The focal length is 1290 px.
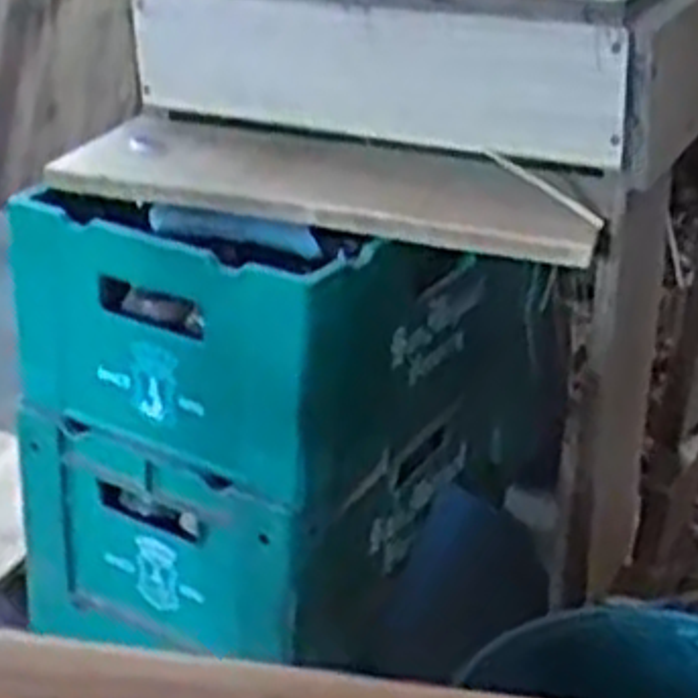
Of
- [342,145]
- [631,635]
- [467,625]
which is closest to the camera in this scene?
[631,635]

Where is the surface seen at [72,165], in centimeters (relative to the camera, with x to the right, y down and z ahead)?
(-24.6, -16.3, 113.9)

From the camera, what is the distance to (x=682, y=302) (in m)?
1.479

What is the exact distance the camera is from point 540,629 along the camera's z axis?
104.4 cm

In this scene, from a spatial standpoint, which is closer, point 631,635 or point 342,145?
point 631,635

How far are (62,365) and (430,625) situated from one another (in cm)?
44.6

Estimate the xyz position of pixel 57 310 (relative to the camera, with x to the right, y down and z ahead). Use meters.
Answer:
(-0.257, -0.034, 1.135)

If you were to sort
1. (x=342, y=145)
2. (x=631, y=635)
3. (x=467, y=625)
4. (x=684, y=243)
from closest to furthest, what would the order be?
(x=631, y=635), (x=342, y=145), (x=467, y=625), (x=684, y=243)

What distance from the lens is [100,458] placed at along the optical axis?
1172mm

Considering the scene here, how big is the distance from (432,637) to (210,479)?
320mm

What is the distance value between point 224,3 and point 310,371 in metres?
0.361

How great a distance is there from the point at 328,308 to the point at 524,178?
211 mm

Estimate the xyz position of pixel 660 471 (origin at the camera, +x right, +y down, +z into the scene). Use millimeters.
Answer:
(372, 146, 1565)

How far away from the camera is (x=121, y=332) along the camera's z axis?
1.107m

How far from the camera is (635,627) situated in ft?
3.391

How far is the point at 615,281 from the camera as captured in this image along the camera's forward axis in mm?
1124

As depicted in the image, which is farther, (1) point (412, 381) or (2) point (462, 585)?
(2) point (462, 585)

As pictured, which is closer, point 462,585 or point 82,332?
point 82,332

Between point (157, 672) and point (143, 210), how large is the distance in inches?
29.93

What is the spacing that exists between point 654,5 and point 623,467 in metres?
0.648

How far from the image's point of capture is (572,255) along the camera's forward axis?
103.7 centimetres

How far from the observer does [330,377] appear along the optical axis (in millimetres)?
1070

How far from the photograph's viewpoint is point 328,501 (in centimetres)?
112.0
